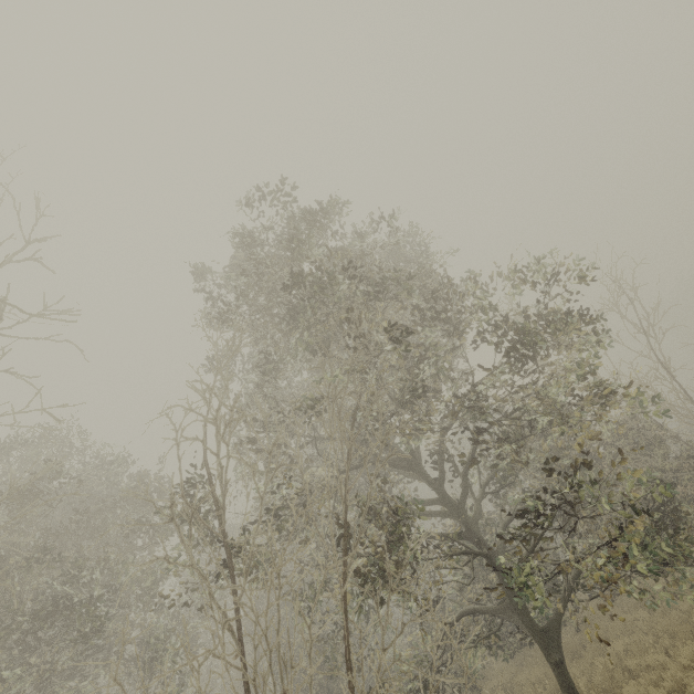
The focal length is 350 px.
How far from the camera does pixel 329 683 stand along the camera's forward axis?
13.7 m

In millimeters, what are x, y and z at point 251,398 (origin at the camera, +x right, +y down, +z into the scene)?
(-3195, 1689, 11743)

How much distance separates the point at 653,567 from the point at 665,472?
8.60 metres

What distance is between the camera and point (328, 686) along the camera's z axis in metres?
13.6

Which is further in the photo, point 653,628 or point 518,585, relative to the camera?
point 653,628

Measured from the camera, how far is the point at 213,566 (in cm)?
2103

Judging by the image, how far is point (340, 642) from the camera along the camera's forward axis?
985 centimetres

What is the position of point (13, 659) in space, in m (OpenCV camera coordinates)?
(-7.34, 6.86, 7.70)

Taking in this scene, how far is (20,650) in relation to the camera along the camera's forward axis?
8.08 meters

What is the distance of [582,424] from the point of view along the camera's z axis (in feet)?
21.7

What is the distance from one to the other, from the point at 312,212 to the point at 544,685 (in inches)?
625

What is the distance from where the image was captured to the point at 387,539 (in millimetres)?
7481

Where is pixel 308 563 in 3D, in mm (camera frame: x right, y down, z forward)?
(-1065, 5958, 9748)

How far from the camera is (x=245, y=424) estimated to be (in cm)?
1269

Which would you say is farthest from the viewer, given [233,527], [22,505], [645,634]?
[233,527]

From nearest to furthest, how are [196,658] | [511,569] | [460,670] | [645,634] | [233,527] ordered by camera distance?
[196,658]
[511,569]
[645,634]
[460,670]
[233,527]

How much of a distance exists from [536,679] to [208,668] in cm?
1699

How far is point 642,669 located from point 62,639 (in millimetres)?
14134

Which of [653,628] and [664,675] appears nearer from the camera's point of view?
[664,675]

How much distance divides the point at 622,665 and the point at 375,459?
8349 millimetres

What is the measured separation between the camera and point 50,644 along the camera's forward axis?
7689mm
